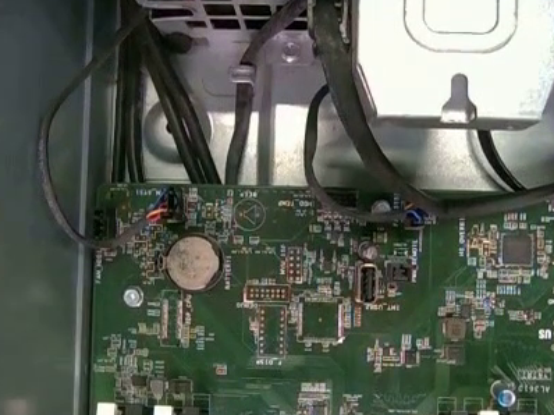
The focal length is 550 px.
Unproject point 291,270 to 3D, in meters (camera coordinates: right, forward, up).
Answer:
(0.006, 0.210, -0.024)

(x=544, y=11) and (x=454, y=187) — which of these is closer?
(x=544, y=11)

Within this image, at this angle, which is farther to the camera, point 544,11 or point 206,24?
point 206,24

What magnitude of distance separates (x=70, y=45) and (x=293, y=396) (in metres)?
0.15

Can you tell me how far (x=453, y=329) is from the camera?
204 mm

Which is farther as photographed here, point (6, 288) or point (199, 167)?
point (199, 167)

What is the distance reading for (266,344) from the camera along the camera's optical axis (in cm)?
20.9

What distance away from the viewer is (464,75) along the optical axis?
0.13 metres

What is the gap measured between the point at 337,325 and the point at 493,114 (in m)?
0.11

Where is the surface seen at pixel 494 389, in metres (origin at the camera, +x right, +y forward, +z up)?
(0.082, 0.202, -0.069)

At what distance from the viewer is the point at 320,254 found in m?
0.21

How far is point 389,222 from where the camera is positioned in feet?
0.69

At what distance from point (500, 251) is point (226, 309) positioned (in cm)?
10.7

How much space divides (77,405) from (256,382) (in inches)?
2.66

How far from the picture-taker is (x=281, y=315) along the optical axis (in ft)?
0.69

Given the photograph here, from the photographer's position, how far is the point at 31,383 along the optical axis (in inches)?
6.84

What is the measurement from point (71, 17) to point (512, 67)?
0.492 ft

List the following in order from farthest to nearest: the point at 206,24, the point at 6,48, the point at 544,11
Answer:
1. the point at 206,24
2. the point at 6,48
3. the point at 544,11

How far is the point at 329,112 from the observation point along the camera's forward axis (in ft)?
0.75

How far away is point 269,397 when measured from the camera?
0.21 m

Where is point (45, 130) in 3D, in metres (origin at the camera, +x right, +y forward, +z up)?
(-0.073, 0.177, 0.024)

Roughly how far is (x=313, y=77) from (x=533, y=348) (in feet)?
0.45

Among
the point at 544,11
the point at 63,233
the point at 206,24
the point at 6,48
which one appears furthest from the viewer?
the point at 206,24
